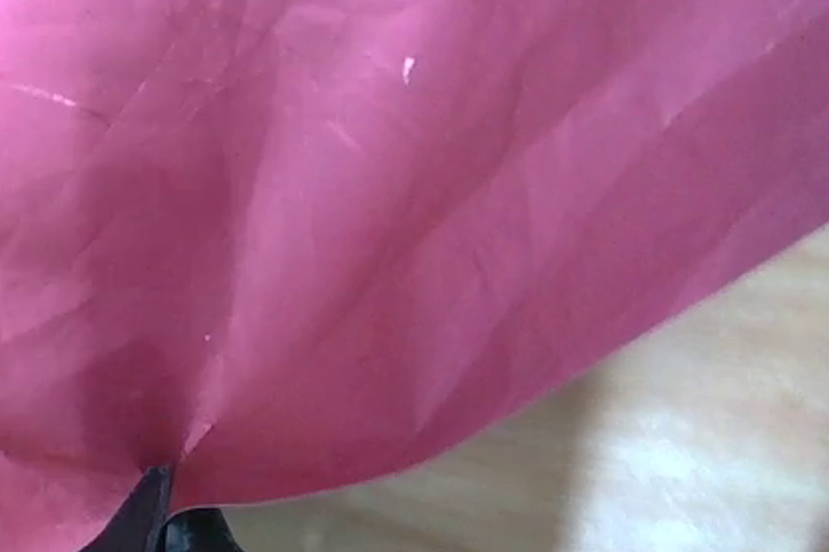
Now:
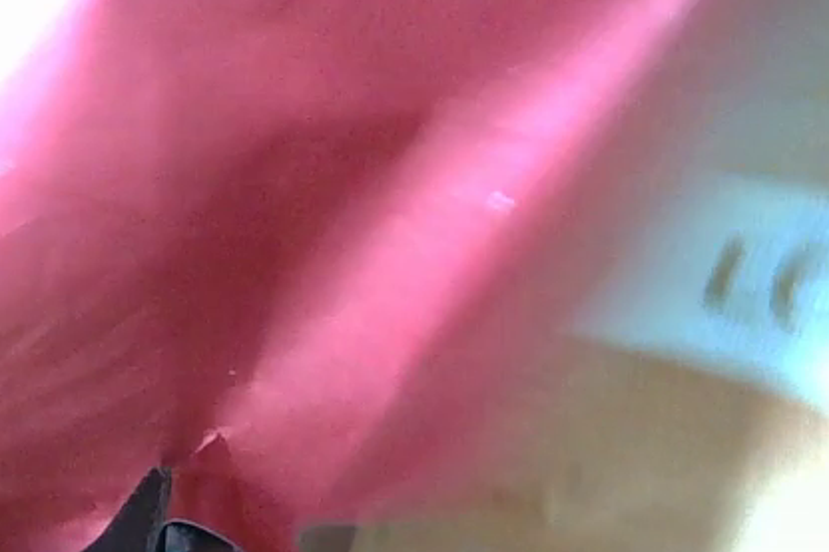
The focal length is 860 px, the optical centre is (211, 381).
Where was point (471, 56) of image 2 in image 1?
out of view
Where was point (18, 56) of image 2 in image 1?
out of view
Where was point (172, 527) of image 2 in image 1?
on the gripper
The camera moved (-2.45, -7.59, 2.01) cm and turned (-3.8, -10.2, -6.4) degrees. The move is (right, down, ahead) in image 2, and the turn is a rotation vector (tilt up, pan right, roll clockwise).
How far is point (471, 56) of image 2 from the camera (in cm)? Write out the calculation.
In image 1: out of view, so can't triangulate
Depth ≈ 12.5 cm
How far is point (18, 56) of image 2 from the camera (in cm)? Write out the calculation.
In image 1: out of view, so can't triangulate
Depth ≈ 13.2 cm
